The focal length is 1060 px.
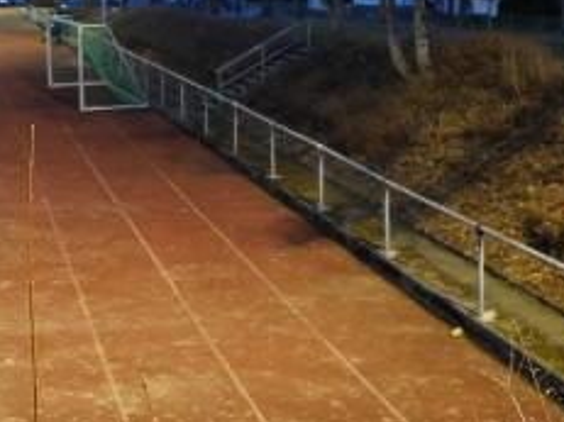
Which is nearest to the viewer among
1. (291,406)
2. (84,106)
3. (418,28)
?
(291,406)

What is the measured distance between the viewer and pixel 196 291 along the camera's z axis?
509 inches

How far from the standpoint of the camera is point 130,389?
989cm

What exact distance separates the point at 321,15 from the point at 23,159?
38.1 meters

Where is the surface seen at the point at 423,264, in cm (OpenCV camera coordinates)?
(185, 70, 1410)

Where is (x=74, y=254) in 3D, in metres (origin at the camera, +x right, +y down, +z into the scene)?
(-2.86, 0.60, 14.57)

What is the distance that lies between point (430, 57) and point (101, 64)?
45.8 ft

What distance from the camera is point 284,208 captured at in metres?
17.9

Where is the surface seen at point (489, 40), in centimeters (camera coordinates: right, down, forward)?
(465, -384, 2386)

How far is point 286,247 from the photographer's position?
15290mm

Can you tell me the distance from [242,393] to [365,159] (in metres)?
12.8

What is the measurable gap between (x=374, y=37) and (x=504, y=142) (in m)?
12.8

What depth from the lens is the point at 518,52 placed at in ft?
72.5

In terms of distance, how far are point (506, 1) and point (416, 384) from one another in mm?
51513

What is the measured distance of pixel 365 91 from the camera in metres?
26.3

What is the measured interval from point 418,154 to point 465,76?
11.0 ft

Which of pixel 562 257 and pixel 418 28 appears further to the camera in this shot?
pixel 418 28

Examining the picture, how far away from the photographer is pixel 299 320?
39.3 ft

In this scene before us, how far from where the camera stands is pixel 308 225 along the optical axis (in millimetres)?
16672

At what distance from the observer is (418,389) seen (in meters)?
10.1

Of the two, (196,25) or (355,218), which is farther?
(196,25)

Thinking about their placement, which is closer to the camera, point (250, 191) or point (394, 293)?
point (394, 293)

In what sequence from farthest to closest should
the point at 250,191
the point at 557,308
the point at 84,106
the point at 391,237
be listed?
the point at 84,106 → the point at 250,191 → the point at 391,237 → the point at 557,308
